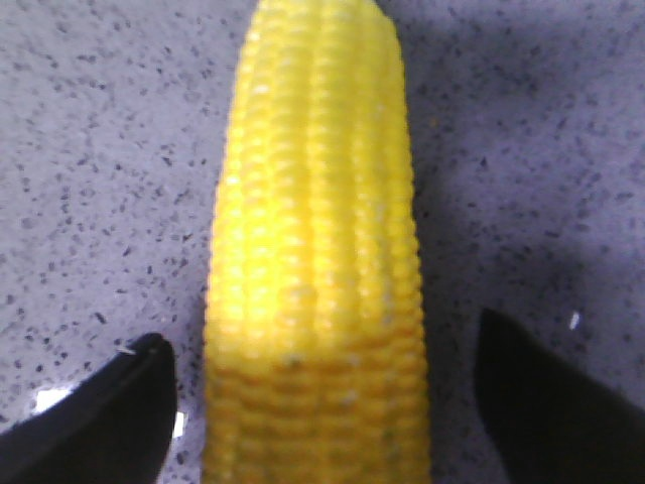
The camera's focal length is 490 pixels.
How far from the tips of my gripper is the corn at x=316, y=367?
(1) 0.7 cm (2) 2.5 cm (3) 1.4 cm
2
